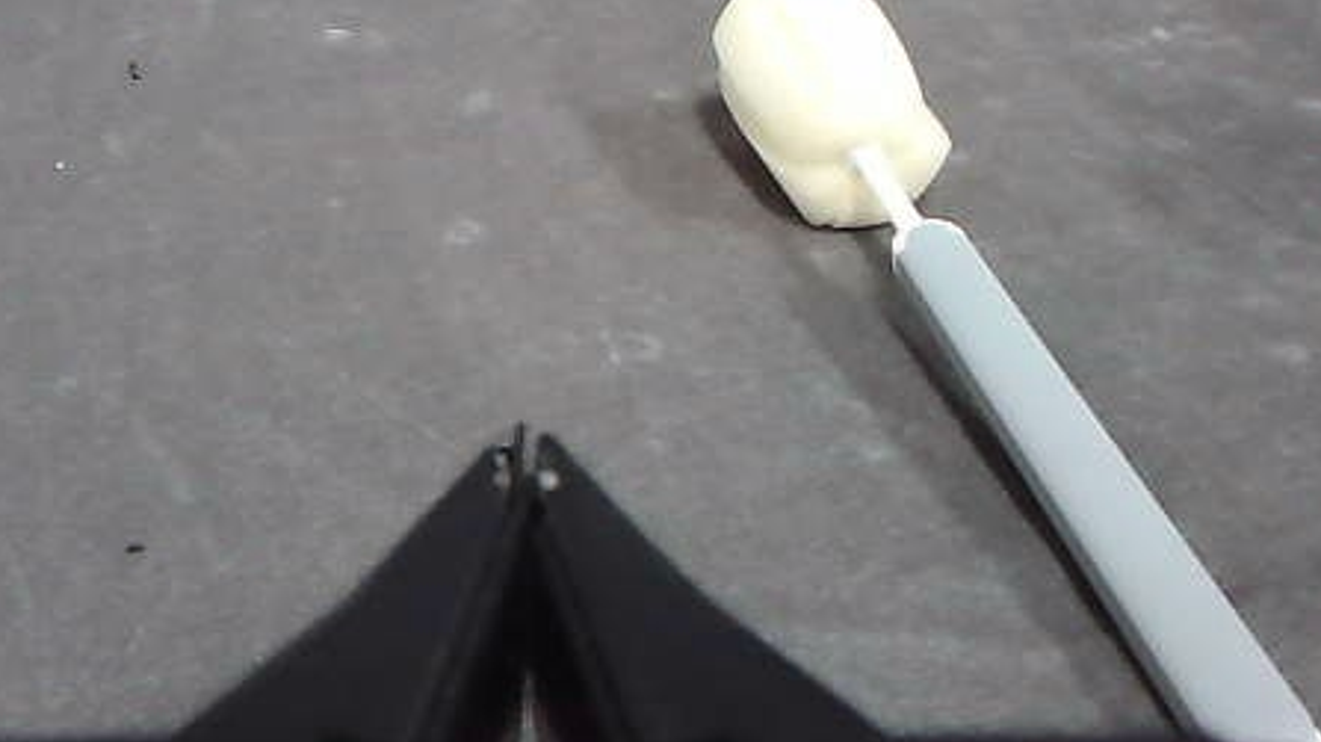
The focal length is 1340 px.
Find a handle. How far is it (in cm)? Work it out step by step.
Pixel: (1183, 628)
Edge pixels: (1069, 550), (1149, 494)
Apparent size = √((1149 − 1069)² + (550 − 494)²) = 98 px
Physical size ≈ 2.0 cm
Depth = focal length × physical size ÷ apparent size = 1340 × 2.0 ÷ 98 = 27.3 cm
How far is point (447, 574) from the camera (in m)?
0.100
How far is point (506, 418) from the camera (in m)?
0.325
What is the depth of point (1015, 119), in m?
0.445
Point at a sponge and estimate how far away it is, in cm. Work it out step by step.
Pixel: (820, 87)
Edge pixels: (754, 143), (902, 45)
Apparent size = √((902 − 754)² + (143 − 45)²) = 178 px
Physical size ≈ 5.1 cm
Depth = focal length × physical size ÷ apparent size = 1340 × 5.1 ÷ 178 = 38.4 cm
